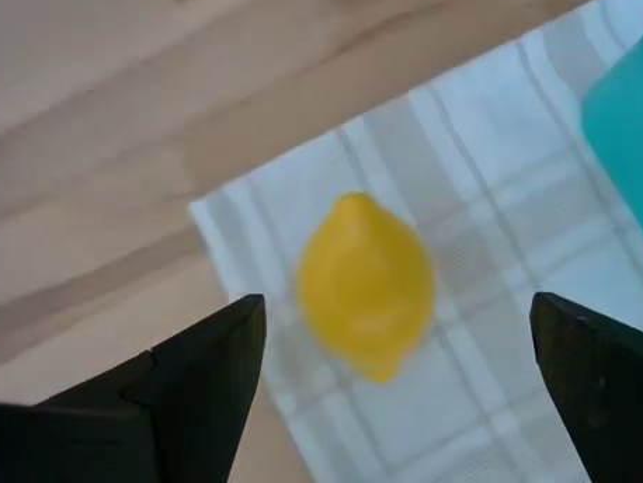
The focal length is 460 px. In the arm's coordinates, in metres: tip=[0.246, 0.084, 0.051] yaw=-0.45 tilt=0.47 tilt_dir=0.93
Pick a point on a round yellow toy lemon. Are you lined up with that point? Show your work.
Round yellow toy lemon: pixel (364, 274)
Where the gripper would land: (375, 310)
Offset right in the image ≈ -0.003 m
Offset up in the image ≈ 0.009 m
Image right, in the arm's axes = (cos(yaw), sin(yaw)) = (cos(-0.45), sin(-0.45)) = (0.900, -0.435)
Image up, in the arm's axes = (-sin(yaw), cos(yaw)) = (0.435, 0.900)
Move = offset right × image right + offset up × image up = -0.003 × (0.900, -0.435) + 0.009 × (0.435, 0.900) = (0.001, 0.009) m
Target = tip + move = (0.246, 0.084) + (0.001, 0.009) = (0.247, 0.093) m
Length of the move = √(0.001² + 0.009²) = 0.009 m
Lined up (within 0.02 m)? 0.009 < 0.02, so yes
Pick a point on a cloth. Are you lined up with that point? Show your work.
Cloth: pixel (471, 157)
Where the gripper would land: (375, 310)
Offset right in the image ≈ 0.042 m
Offset up in the image ≈ 0.055 m
Image right, in the arm's axes = (cos(yaw), sin(yaw)) = (cos(-0.45), sin(-0.45)) = (0.900, -0.435)
Image up, in the arm's axes = (-sin(yaw), cos(yaw)) = (0.435, 0.900)
Move = offset right × image right + offset up × image up = 0.042 × (0.900, -0.435) + 0.055 × (0.435, 0.900) = (0.062, 0.031) m
Target = tip + move = (0.246, 0.084) + (0.062, 0.031) = (0.308, 0.115) m
Length of the move = √(0.062² + 0.031²) = 0.069 m
Lined up (within 0.02 m)? 0.069 ≥ 0.02, so no
